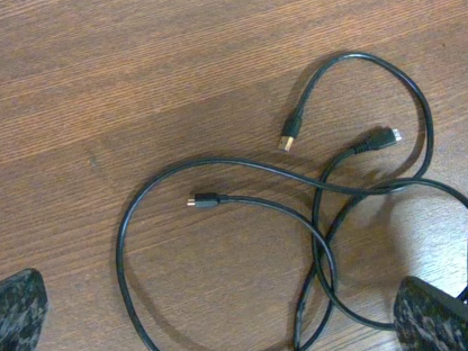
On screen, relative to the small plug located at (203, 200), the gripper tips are lower.
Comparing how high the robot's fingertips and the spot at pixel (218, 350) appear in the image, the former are higher.
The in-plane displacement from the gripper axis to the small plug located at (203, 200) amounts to 21 mm to the left and 93 mm down.
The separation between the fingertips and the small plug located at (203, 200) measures 217 mm.
